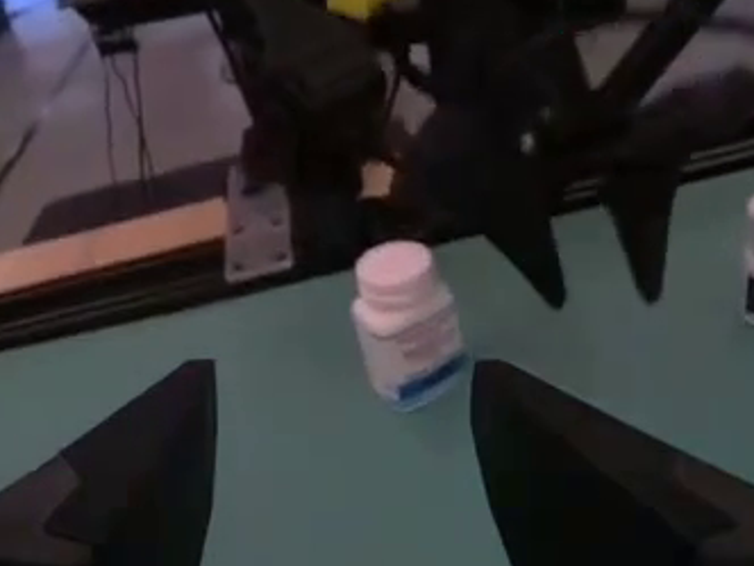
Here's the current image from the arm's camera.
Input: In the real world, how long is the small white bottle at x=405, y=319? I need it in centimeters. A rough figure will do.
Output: 9 cm
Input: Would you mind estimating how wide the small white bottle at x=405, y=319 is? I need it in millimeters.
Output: 52 mm
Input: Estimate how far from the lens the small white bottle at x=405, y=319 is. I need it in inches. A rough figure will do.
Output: 15 in
